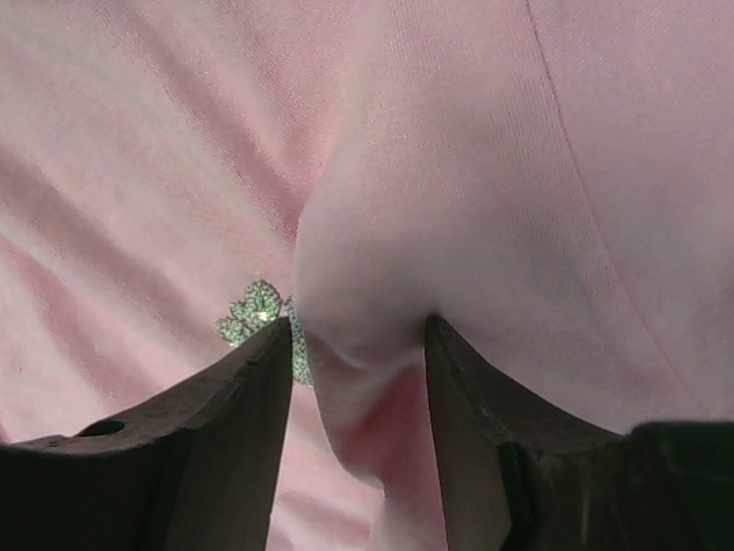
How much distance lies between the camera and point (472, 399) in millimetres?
88

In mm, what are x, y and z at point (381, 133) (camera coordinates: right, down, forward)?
(3, -31, 116)

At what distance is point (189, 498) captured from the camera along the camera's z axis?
0.070 m

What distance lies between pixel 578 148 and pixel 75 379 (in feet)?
0.591

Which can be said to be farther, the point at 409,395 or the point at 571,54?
the point at 409,395

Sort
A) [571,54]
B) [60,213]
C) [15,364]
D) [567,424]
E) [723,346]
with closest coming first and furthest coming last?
[567,424]
[571,54]
[723,346]
[60,213]
[15,364]

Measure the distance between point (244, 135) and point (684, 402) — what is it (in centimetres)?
13.6

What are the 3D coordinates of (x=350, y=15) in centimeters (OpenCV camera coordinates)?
(-0.3, -5.4, 11.0)

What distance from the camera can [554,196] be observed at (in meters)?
0.121

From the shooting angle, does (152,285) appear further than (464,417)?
Yes

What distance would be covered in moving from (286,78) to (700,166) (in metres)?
0.092

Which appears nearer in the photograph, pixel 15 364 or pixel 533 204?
pixel 533 204

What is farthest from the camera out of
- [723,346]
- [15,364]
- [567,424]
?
[15,364]

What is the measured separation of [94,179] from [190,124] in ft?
0.120

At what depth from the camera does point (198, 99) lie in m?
0.127

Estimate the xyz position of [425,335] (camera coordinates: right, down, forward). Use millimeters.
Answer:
(16, 16, 146)

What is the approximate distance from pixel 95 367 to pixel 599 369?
0.527 feet

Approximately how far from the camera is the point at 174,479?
6.5 centimetres

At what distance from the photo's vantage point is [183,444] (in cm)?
6.9

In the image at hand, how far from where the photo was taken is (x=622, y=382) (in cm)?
14.5

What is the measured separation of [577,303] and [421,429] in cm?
5.7

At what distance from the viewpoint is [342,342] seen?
0.142 meters

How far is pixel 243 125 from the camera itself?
0.128 m
